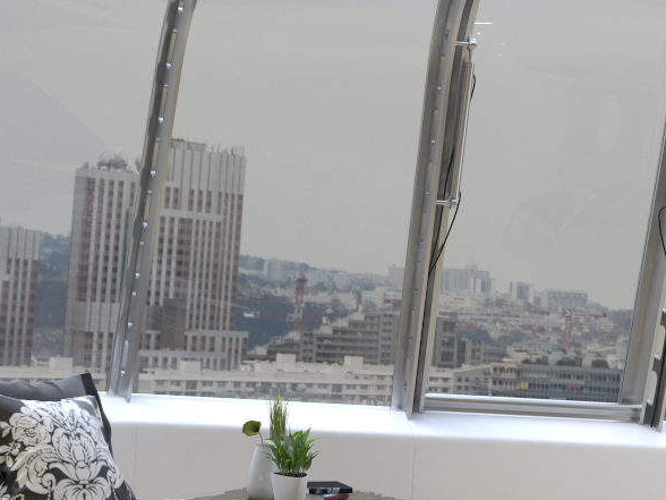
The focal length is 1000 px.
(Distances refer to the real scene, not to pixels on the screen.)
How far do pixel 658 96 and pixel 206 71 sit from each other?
104 inches

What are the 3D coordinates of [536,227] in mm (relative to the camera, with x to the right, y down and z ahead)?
(1220, -136, 5989)

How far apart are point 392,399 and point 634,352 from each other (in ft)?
5.05

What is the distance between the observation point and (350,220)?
5.89 m

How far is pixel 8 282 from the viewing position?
546 centimetres

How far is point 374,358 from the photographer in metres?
6.10

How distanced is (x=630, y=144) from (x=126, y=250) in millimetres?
3015

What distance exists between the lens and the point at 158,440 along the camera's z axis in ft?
18.1

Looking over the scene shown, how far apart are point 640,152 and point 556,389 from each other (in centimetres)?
155

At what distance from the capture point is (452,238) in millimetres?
5965

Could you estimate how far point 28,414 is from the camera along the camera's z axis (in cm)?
363

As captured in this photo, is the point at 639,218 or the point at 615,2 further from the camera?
the point at 639,218

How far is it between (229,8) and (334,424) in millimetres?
2383

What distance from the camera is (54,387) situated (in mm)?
4105

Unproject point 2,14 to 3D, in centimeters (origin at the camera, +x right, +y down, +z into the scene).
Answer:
(-163, -116, 505)

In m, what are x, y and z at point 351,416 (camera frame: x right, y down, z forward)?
(0.11, 0.97, 5.83)

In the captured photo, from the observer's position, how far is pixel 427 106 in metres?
5.74

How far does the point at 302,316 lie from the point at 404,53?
5.40 feet

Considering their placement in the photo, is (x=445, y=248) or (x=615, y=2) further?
(x=445, y=248)

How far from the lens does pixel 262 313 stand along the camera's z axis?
5981mm
